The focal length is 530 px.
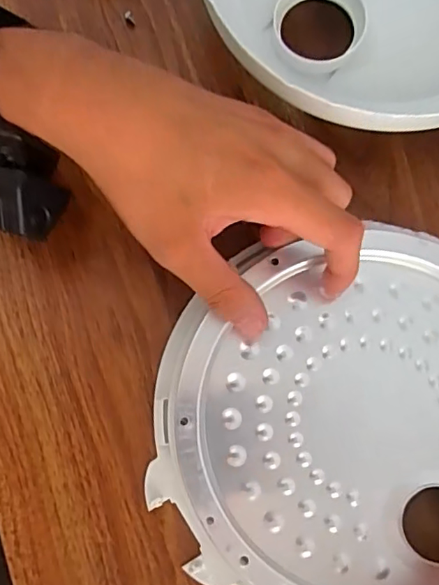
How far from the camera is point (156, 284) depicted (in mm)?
286

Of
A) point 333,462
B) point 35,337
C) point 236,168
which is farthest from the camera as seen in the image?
point 35,337

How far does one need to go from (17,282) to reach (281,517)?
183 mm

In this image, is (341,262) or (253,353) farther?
(253,353)

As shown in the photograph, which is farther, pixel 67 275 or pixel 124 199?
pixel 67 275

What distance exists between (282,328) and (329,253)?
1.92 inches

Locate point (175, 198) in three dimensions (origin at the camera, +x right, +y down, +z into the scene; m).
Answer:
(-0.018, -0.037, 0.219)

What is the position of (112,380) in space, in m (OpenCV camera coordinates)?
(-0.057, 0.047, 0.274)

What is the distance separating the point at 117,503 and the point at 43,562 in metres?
0.045

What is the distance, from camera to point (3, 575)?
14.83 inches

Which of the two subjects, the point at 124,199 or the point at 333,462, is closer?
the point at 124,199

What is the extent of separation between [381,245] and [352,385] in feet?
0.234

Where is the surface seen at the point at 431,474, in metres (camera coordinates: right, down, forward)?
(0.098, 0.086, 0.248)

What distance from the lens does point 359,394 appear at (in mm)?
258

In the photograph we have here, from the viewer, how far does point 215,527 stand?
23.5 cm

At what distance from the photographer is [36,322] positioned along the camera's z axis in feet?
0.922

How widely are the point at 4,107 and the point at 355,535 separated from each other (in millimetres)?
244

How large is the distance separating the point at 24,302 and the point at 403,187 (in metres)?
0.219

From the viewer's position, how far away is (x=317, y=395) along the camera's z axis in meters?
0.257

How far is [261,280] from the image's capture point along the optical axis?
262 mm

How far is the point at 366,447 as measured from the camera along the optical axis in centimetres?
25.0

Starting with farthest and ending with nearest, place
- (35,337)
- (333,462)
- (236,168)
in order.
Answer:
(35,337) > (333,462) > (236,168)

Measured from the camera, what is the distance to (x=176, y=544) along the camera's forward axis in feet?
0.835
